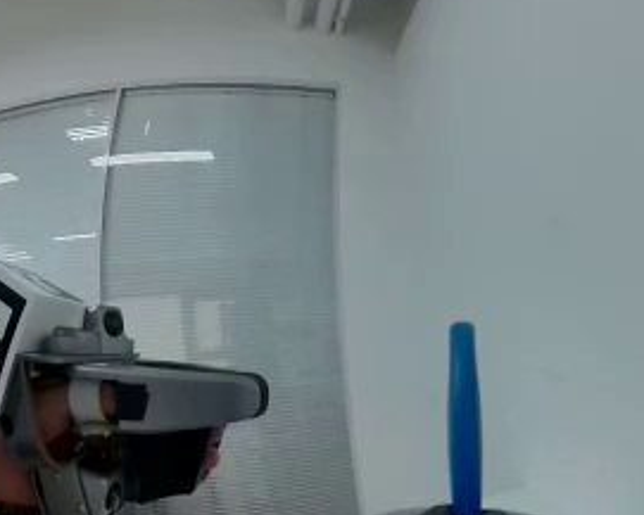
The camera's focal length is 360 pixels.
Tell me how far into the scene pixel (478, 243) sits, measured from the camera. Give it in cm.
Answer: Looks like 87.0 centimeters.
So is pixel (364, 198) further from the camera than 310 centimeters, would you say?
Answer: no
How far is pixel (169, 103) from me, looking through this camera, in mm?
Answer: It's 1846 millimeters away.
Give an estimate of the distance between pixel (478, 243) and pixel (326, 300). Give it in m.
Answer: That's roughly 0.911 meters.
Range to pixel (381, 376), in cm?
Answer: It's roughly 157.7 centimeters from the lens.
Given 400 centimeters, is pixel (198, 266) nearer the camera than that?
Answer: yes
